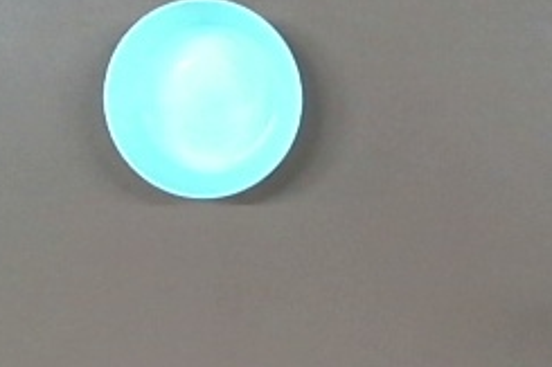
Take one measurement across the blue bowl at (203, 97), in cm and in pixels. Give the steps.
True span ≈ 12.4 cm
Edge pixels: (102, 99), (305, 99)
Span in the image = 305 − 102 = 203 px
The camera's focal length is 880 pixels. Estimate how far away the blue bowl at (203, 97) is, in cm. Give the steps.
Distance from the camera = focal length × true span / span in the image = 880 × 12.4 / 203 = 53.8 cm
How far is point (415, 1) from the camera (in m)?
0.551
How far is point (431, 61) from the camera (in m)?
0.557
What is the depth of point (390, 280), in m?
0.581
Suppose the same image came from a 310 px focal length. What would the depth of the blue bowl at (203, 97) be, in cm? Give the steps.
Distance from the camera = focal length × true span / span in the image = 310 × 12.4 / 203 = 18.9 cm
